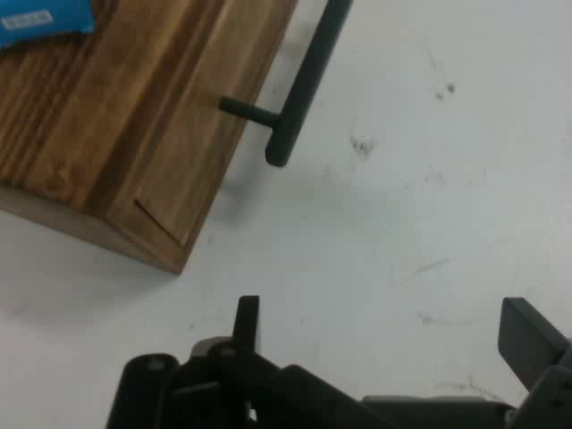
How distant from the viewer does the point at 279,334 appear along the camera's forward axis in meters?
0.389

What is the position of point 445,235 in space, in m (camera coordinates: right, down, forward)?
(0.118, 0.016, 0.404)

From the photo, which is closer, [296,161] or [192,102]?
[192,102]

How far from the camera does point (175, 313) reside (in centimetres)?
39.7

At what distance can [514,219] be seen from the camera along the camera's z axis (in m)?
0.405

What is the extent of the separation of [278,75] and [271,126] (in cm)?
10.6

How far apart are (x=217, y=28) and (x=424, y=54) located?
8.00 inches

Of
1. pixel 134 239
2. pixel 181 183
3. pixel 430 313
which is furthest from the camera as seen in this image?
pixel 430 313

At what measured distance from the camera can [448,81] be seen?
440mm

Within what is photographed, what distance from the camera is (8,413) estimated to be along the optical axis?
0.382m

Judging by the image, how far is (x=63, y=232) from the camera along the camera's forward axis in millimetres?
410

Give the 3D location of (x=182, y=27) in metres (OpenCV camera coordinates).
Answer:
(-0.057, -0.104, 0.301)

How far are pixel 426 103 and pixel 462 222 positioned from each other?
10.2 centimetres

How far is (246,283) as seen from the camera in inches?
15.78

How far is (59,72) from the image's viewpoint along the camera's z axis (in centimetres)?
29.6

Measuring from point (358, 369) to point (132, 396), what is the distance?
0.953 feet

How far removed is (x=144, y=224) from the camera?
1.025 ft

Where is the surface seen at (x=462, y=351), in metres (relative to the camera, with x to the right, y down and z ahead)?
(0.123, 0.096, 0.380)

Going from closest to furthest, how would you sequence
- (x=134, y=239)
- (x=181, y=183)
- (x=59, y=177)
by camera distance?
1. (x=59, y=177)
2. (x=134, y=239)
3. (x=181, y=183)

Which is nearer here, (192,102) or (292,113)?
(192,102)

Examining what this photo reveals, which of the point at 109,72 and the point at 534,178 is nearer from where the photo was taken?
the point at 109,72

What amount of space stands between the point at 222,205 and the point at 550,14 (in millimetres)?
315

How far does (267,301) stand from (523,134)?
23.6 cm
